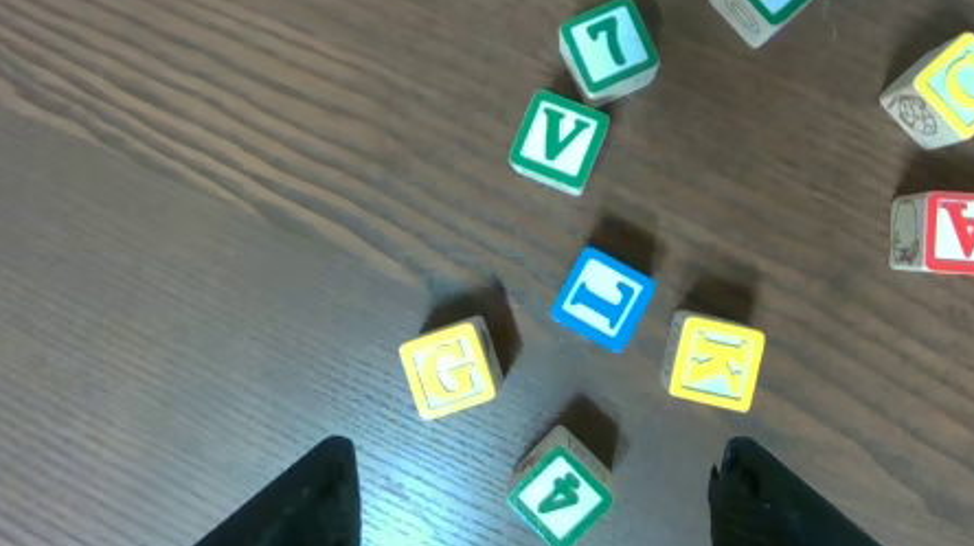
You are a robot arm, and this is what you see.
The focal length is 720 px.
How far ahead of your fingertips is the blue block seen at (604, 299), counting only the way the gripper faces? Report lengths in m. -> ~0.153 m
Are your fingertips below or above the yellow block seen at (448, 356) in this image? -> below
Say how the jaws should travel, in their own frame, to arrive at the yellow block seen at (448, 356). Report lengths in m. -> 0.030 m left, 0.088 m down and 0.146 m forward
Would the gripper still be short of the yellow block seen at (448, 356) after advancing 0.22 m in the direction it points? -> no
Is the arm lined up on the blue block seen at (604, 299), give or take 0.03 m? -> no
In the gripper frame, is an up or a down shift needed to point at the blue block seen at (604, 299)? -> down
